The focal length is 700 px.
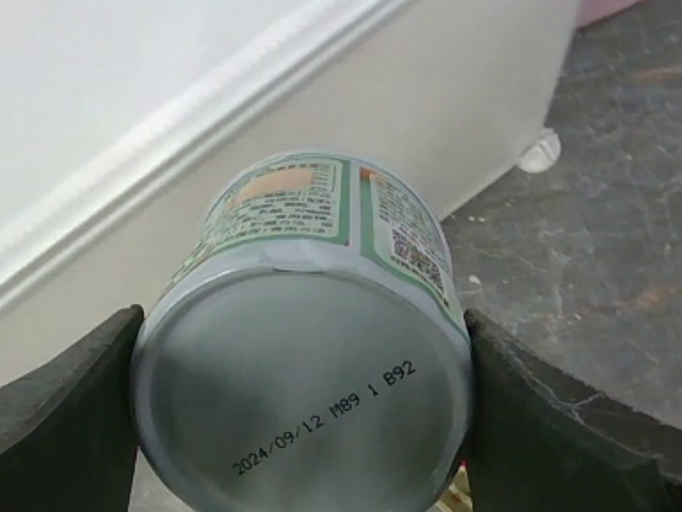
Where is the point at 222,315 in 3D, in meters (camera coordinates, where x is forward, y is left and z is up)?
(0.117, 0.020, -0.010)

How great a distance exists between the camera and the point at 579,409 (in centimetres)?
9.3

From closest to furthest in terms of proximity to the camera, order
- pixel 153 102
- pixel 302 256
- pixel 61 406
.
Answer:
pixel 61 406 < pixel 302 256 < pixel 153 102

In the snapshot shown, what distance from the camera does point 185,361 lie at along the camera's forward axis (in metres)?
0.121

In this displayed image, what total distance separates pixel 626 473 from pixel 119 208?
0.198 m

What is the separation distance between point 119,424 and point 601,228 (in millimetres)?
452

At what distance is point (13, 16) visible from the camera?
258 mm

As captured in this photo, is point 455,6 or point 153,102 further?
point 455,6

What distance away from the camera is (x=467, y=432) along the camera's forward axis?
0.414 feet

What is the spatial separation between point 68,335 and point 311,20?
16.1 cm

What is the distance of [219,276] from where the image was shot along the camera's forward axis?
11.4 centimetres

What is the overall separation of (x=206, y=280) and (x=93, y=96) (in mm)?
155

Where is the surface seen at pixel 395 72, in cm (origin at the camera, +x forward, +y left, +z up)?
(27.7, -2.1, 7.3)

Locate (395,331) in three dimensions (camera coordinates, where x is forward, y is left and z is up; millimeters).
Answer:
(117, -9, -13)

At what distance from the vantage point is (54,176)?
23.5 centimetres

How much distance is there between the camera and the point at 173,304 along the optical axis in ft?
0.383

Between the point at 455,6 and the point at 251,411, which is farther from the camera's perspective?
the point at 455,6

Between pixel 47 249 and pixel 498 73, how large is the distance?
0.749ft

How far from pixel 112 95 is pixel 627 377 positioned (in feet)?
1.290

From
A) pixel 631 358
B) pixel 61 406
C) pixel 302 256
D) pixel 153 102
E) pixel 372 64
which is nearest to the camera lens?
pixel 61 406

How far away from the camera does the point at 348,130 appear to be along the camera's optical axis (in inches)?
11.51

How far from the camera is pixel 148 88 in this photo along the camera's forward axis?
238 millimetres

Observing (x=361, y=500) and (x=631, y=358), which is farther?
(x=631, y=358)
